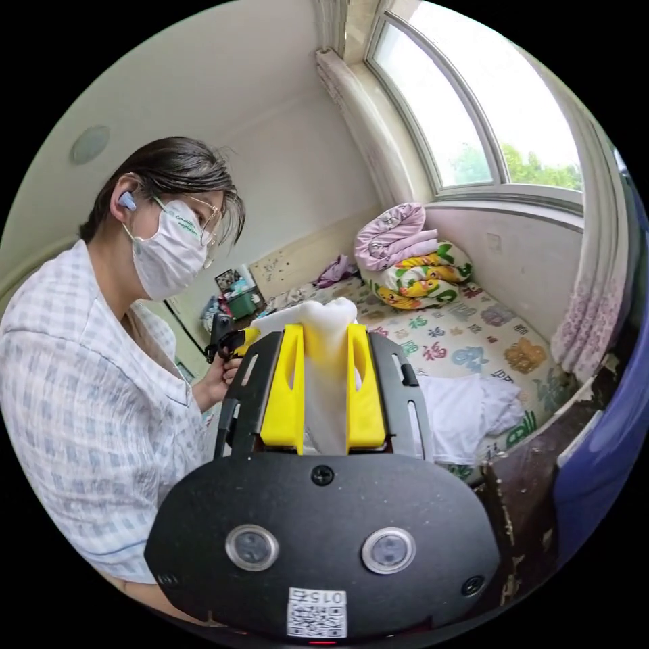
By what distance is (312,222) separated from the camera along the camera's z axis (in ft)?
7.066

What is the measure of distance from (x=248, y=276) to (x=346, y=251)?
4.494 feet

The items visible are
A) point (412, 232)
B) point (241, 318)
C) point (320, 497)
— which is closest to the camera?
point (320, 497)

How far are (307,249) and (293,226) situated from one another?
0.347 metres

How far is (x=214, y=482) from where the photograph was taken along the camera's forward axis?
0.133ft

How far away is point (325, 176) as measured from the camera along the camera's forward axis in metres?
1.841

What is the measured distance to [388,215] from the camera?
3.839 feet

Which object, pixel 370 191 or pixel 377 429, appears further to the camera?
pixel 370 191

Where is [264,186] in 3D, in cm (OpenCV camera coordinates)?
(-77.1, -179.3, 189.4)

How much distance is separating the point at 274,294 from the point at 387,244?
1.805m

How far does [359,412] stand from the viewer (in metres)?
0.068

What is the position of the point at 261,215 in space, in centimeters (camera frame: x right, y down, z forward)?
(-83.4, -147.0, 208.6)

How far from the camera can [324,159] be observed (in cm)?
173.0

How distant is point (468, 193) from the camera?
105.1 centimetres

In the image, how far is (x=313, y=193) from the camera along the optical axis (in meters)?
1.957

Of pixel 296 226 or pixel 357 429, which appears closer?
pixel 357 429

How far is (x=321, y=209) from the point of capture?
207.1 centimetres

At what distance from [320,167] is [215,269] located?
6.429 ft

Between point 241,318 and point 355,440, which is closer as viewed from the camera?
point 355,440

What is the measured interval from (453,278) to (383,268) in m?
0.585

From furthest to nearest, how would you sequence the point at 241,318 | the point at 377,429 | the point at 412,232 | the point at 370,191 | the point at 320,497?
the point at 241,318
the point at 370,191
the point at 412,232
the point at 377,429
the point at 320,497

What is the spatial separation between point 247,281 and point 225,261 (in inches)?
17.49

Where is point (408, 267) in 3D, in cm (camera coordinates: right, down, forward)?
(61.3, -48.3, 130.8)
